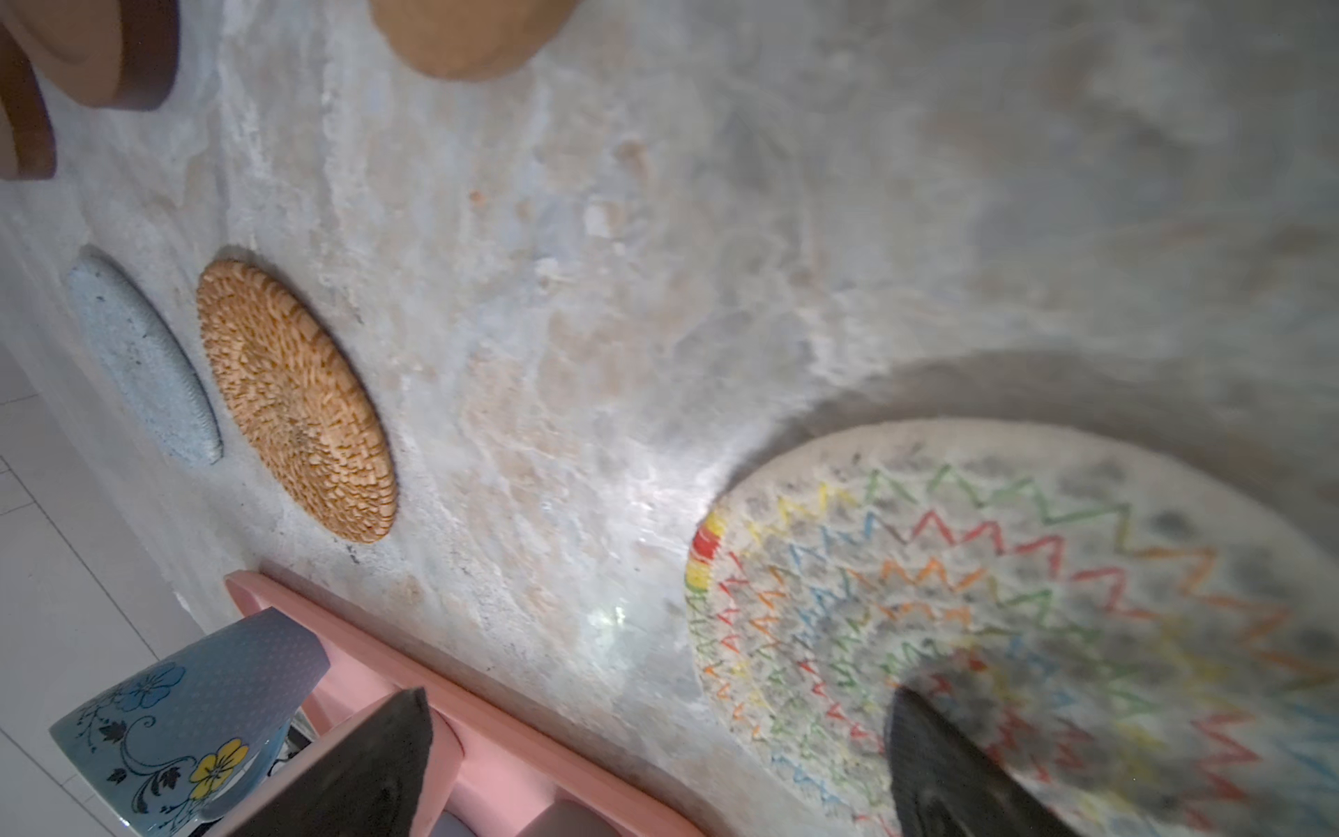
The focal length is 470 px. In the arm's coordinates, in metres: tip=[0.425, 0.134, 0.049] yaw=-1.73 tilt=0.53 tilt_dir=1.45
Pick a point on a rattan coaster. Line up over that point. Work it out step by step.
Rattan coaster: at (295, 396)
Where the gripper would land: (694, 626)
Offset right in the image ≈ -0.158 m
Offset up in the image ≈ 0.025 m
Image right, in the arm's axes = (cos(yaw), sin(yaw)) = (cos(-1.73), sin(-1.73)) = (-0.159, -0.987)
Image up, in the arm's axes = (-sin(yaw), cos(yaw)) = (0.987, -0.159)
Move = offset right × image right + offset up × image up = -0.158 × (-0.159, -0.987) + 0.025 × (0.987, -0.159) = (0.050, 0.152) m
New position = tip + move = (0.425, 0.134) + (0.050, 0.152) = (0.475, 0.286) m
Distance to move = √(0.050² + 0.152²) = 0.160 m
Lined up before the move (within 0.02 m)? 0.160 ≥ 0.02, so no
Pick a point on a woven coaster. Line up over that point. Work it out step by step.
Woven coaster: at (1025, 570)
Where the gripper would land: (694, 626)
Offset right in the image ≈ 0.053 m
Offset up in the image ≈ 0.041 m
Image right, in the arm's axes = (cos(yaw), sin(yaw)) = (cos(-1.73), sin(-1.73)) = (-0.159, -0.987)
Image up, in the arm's axes = (-sin(yaw), cos(yaw)) = (0.987, -0.159)
Move = offset right × image right + offset up × image up = 0.053 × (-0.159, -0.987) + 0.041 × (0.987, -0.159) = (0.032, -0.059) m
New position = tip + move = (0.425, 0.134) + (0.032, -0.059) = (0.457, 0.075) m
Distance to move = √(0.032² + (-0.059)²) = 0.067 m
Lined up before the move (within 0.02 m)? 0.067 ≥ 0.02, so no
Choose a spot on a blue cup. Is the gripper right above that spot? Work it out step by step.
Blue cup: at (174, 742)
Where the gripper would land: (694, 626)
Offset right in the image ≈ -0.262 m
Offset up in the image ≈ -0.155 m
Image right, in the arm's axes = (cos(yaw), sin(yaw)) = (cos(-1.73), sin(-1.73)) = (-0.159, -0.987)
Image up, in the arm's axes = (-sin(yaw), cos(yaw)) = (0.987, -0.159)
Move = offset right × image right + offset up × image up = -0.262 × (-0.159, -0.987) + (-0.155) × (0.987, -0.159) = (-0.111, 0.283) m
New position = tip + move = (0.425, 0.134) + (-0.111, 0.283) = (0.314, 0.417) m
Distance to move = √((-0.111)² + 0.283²) = 0.304 m
Lined up (within 0.02 m)? 0.304 ≥ 0.02, so no
